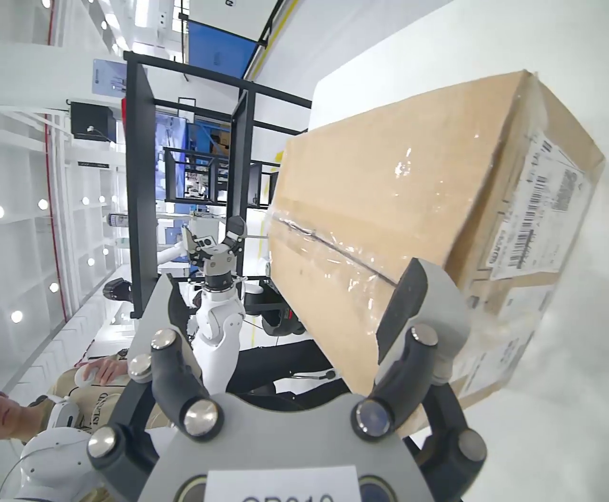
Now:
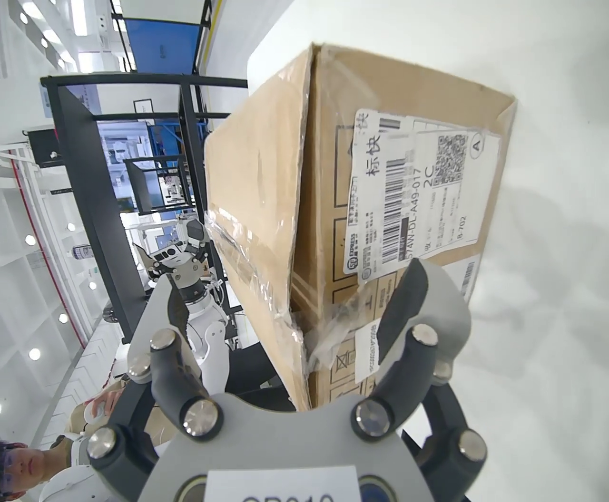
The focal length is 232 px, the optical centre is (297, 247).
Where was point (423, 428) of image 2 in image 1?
hidden
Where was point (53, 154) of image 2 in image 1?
[90, 128]
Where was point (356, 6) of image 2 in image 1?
[451, 59]
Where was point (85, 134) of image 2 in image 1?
[146, 115]
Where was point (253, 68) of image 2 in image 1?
[322, 90]
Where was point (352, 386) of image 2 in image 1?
hidden
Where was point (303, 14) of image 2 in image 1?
[392, 55]
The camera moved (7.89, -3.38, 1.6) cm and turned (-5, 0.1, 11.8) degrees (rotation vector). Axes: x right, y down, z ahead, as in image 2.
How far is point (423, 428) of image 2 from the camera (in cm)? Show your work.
Match in image 1: hidden, so can't triangulate
Depth ≈ 28.9 cm
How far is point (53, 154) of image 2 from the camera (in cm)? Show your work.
Match in image 1: (90, 128)
Lens distortion: too large to triangulate
Depth ≈ 280.8 cm
